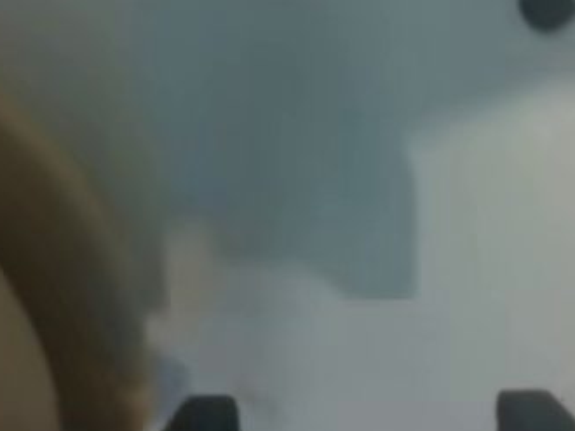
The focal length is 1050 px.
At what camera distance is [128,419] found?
16.5cm

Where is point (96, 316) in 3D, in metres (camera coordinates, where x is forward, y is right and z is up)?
(0.158, -0.028, -0.015)

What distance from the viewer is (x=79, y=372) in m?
0.161

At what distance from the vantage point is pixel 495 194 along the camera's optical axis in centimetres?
15.1

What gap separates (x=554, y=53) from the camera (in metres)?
0.142

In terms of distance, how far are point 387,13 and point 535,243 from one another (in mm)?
42

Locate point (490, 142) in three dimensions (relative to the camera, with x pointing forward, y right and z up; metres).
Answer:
(0.148, 0.029, 0.010)

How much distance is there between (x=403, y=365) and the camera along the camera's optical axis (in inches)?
6.44

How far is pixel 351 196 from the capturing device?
0.151 meters

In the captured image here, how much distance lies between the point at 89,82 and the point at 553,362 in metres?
0.081

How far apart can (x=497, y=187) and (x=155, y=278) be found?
0.051 m

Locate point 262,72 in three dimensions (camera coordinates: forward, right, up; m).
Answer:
(0.144, -0.003, 0.019)

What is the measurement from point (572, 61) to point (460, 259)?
0.109 ft

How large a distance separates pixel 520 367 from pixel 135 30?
0.077 meters

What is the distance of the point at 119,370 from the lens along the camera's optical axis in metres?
0.162

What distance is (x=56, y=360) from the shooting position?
16.0 centimetres

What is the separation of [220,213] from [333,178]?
0.017 metres

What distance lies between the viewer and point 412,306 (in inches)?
6.27
